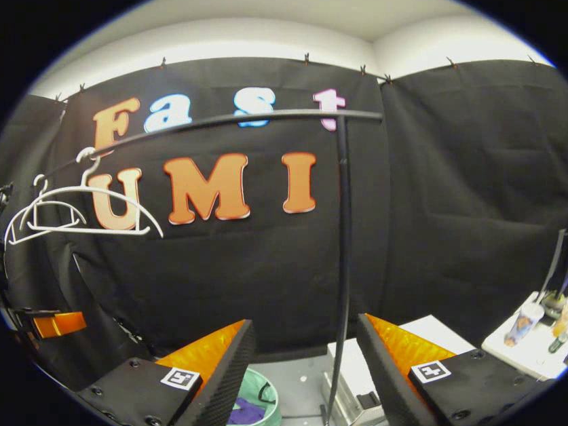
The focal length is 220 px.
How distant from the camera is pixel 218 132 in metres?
0.921

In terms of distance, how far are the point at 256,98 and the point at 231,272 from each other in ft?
3.282

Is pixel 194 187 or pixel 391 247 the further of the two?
pixel 391 247

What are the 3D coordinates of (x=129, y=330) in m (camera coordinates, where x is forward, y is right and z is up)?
(0.954, -1.048, -0.831)

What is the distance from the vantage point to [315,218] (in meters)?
1.068

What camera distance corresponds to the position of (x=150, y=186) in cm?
85.9

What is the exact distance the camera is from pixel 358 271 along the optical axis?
45.13 inches

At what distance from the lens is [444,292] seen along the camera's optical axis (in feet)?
2.839

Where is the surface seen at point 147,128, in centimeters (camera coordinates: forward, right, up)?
(82.5, -66.1, 47.3)

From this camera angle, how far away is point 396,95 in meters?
1.117

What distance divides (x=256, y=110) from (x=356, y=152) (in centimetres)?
58.8

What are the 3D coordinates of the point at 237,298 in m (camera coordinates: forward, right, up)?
(1.041, -0.252, -0.504)

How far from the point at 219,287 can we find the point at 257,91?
1.151 meters

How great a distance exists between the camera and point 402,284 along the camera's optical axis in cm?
112.3

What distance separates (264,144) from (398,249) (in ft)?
3.307

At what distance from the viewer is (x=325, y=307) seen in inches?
45.77

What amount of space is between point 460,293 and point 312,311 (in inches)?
33.93

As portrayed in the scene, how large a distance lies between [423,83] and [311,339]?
2.048 metres

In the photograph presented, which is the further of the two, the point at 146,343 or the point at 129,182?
the point at 146,343

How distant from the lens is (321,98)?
3.470ft

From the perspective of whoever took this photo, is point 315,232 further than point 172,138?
Yes
